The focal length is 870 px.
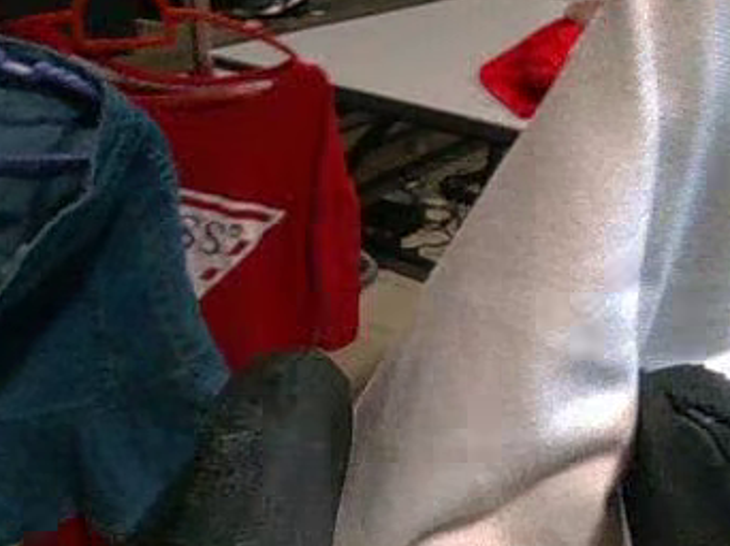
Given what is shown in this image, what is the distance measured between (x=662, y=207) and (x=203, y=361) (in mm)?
643

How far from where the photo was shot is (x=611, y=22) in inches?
3.68

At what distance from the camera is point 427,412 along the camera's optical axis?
86 mm

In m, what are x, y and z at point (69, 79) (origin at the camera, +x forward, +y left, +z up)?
(0.617, 0.204, 0.132)

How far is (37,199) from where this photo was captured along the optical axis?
0.63m

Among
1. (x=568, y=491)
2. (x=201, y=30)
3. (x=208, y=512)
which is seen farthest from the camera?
(x=201, y=30)

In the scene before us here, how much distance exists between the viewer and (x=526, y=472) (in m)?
0.09

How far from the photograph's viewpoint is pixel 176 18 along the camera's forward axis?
31.85 inches

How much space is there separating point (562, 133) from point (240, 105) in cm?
72.5

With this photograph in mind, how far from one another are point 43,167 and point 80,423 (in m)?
0.21

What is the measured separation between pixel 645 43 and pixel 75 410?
678 millimetres

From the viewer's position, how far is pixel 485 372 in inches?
3.45

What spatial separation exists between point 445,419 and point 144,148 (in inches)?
22.84

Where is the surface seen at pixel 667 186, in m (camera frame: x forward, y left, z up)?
(0.090, -0.032, 0.009)

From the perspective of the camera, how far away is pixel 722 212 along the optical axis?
0.09 meters

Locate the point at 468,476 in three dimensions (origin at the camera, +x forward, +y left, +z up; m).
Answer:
(0.088, -0.011, -0.021)

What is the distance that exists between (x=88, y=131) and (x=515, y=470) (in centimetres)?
58.6

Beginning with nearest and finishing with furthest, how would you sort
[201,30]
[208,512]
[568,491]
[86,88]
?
[208,512], [568,491], [86,88], [201,30]

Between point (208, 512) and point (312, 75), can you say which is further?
point (312, 75)

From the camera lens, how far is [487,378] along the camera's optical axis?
0.287 ft

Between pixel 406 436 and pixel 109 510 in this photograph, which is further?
pixel 109 510

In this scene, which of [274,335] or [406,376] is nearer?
[406,376]

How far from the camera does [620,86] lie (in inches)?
3.47
